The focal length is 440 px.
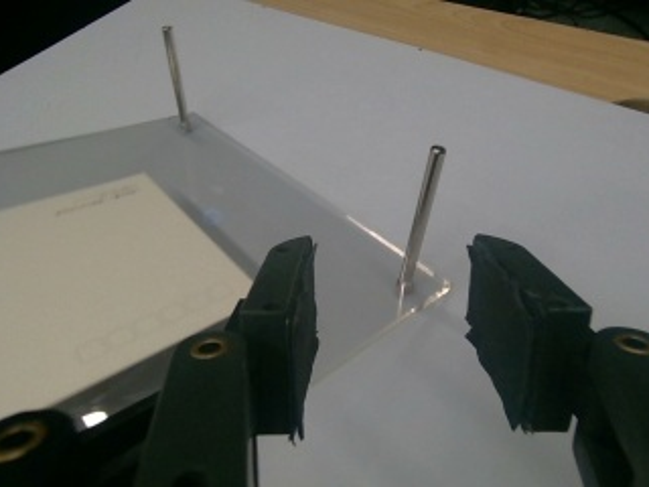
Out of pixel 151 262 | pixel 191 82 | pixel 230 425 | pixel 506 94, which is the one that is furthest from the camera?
pixel 191 82

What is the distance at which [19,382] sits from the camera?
0.577ft

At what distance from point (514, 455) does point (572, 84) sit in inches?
9.89

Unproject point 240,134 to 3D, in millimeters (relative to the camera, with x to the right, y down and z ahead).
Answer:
(-58, -76, 315)

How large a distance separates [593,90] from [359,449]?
269 mm

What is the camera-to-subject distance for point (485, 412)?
162 mm

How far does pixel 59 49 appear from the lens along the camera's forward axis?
49.4 cm

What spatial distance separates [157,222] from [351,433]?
0.151 meters

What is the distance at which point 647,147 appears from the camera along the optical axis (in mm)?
218

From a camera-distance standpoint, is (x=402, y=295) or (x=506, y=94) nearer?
(x=402, y=295)

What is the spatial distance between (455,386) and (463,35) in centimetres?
30.3

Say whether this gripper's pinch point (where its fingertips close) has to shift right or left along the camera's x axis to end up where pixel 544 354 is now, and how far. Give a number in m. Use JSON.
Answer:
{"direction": "right", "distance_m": 0.020}

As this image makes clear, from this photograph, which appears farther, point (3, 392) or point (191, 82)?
point (191, 82)

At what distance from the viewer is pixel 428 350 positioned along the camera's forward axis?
0.183m

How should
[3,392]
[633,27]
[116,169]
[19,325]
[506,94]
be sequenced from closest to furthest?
[3,392], [19,325], [506,94], [116,169], [633,27]

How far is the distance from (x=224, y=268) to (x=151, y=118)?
0.198 m

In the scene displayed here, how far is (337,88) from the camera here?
1.053ft

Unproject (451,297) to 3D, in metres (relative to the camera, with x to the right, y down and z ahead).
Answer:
(0.057, 0.024, 0.195)

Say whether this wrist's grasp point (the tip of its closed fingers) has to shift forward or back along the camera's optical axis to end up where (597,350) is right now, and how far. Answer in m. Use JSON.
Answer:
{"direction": "back", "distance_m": 0.048}

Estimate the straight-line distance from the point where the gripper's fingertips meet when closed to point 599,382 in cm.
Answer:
5.7

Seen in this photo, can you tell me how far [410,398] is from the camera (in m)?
0.173

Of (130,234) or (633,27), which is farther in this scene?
(633,27)

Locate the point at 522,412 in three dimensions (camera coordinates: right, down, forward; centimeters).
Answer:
(3.5, 3.0, 7.4)

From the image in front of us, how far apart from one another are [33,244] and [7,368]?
75mm

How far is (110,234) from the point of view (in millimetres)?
238

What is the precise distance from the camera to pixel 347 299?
0.209 m

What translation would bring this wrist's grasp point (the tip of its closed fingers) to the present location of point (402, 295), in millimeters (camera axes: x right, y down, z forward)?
(20, 17, 91)
